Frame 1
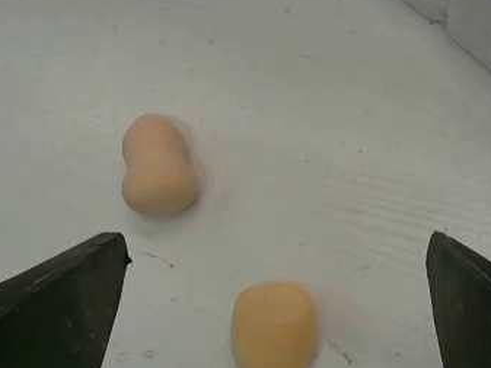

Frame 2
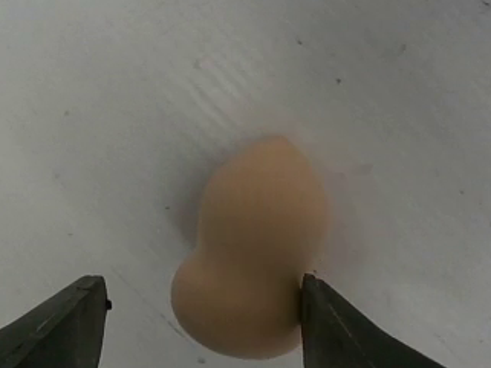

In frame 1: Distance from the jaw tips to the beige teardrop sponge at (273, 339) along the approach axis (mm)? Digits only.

29

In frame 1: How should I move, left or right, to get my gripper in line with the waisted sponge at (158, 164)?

left

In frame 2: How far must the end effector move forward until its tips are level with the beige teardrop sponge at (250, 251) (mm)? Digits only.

9

